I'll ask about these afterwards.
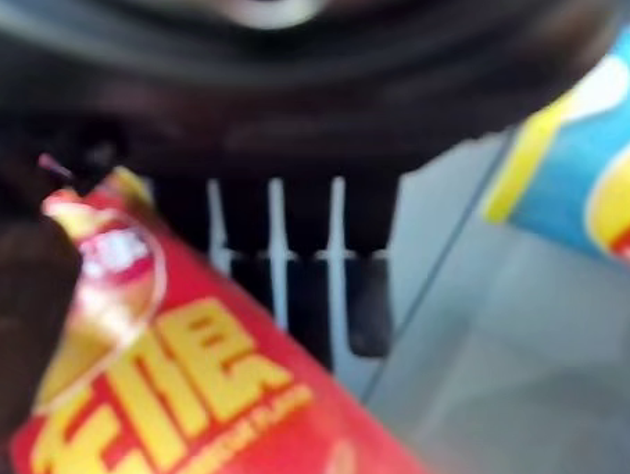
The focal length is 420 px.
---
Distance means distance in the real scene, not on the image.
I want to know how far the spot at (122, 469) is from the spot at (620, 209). I get 5.9 inches.
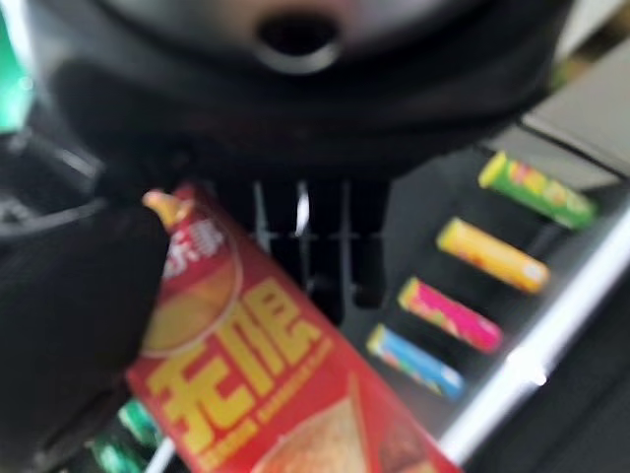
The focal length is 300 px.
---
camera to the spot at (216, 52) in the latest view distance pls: 1.8 inches or so.
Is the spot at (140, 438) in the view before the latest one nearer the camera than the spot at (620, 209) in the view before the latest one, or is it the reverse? The spot at (140, 438) in the view before the latest one is nearer the lens.
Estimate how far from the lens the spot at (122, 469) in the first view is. Around 2.6 inches.
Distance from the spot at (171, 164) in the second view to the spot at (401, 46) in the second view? They're about 2.0 inches apart.
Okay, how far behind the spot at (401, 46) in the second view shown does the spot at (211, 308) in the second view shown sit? The spot at (211, 308) in the second view shown is 1.3 inches farther back.
